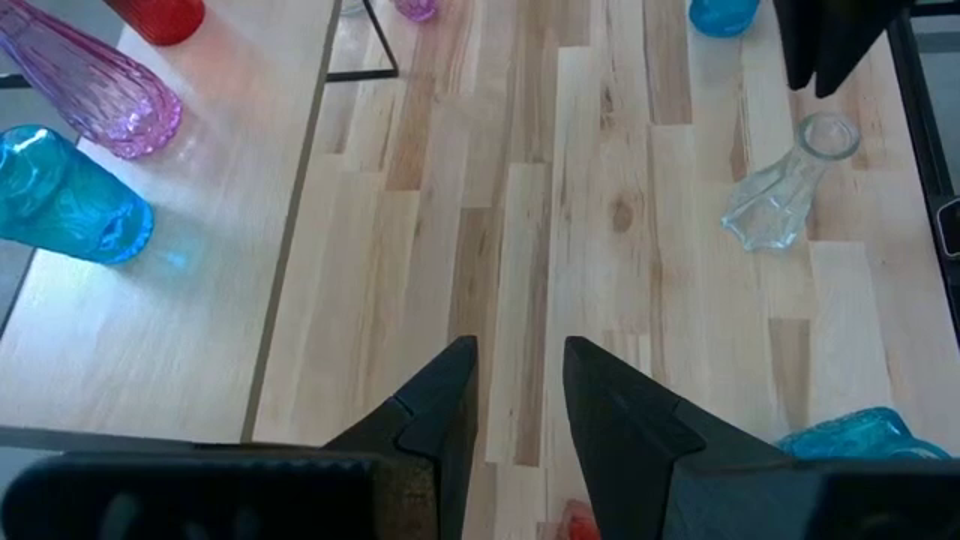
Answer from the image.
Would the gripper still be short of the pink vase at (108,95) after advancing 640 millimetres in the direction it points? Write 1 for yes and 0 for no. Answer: 0
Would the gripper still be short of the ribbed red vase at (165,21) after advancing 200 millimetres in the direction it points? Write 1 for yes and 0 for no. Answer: 1
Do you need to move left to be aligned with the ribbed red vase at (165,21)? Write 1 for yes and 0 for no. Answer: 1
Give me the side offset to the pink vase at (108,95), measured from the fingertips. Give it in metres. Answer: Left: 0.272 metres
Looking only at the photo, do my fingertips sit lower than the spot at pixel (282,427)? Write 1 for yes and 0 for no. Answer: 0
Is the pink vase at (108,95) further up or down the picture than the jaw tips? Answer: Up
